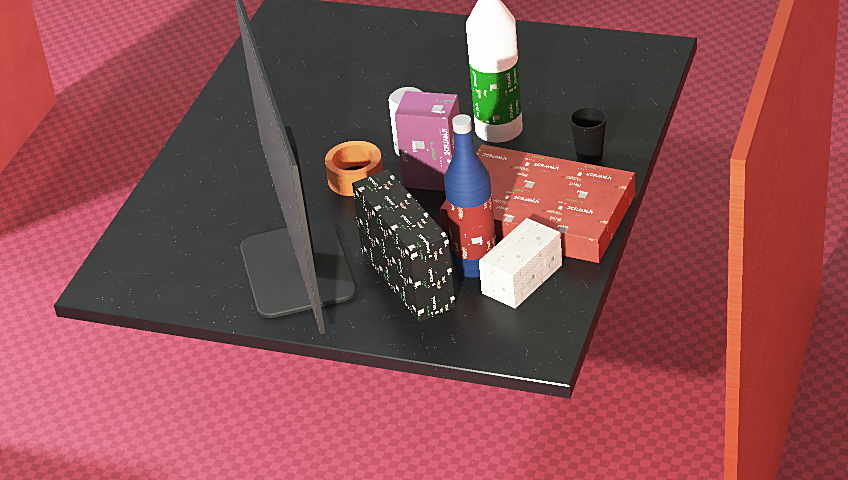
Distance between the cup near x=588, y=133 and the spot at pixel x=269, y=379 please -> About 3.2 feet.
Is it the spot at pixel x=115, y=183 or the monitor near x=276, y=246 that's closer to the camera? -> The monitor near x=276, y=246.
Estimate the camera's range to the spot at pixel x=580, y=166. -> About 10.6 feet.
How far off is the cup near x=588, y=133 from whoever took this picture? -> About 10.7 feet.
Order the spot at pixel x=176, y=107 and the spot at pixel x=477, y=275 by distance to the camera: which is closest? -> The spot at pixel x=477, y=275.
